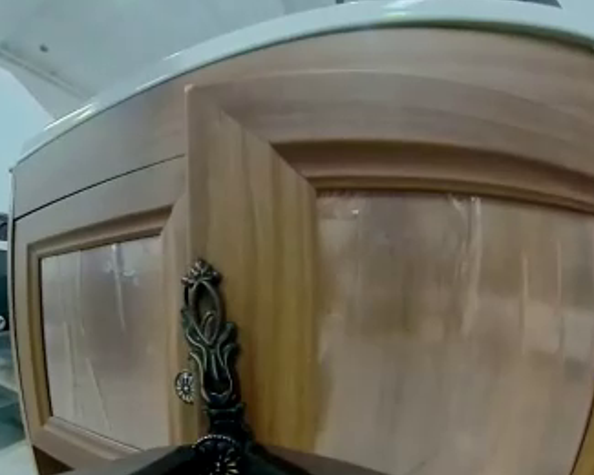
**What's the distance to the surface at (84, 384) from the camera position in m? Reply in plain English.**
The camera is 0.178 meters from the surface at (84, 384).

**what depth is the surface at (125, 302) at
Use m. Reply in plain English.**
0.182 meters.

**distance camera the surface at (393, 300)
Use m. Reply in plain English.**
Somewhere near 0.125 meters.

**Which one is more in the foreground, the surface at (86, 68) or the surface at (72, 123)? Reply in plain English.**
The surface at (72, 123) is in front.

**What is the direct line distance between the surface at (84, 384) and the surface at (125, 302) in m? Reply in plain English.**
0.102 meters or so.

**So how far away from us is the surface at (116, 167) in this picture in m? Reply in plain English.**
The depth is 0.199 meters.

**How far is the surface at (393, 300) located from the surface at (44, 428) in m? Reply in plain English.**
About 0.363 meters apart.

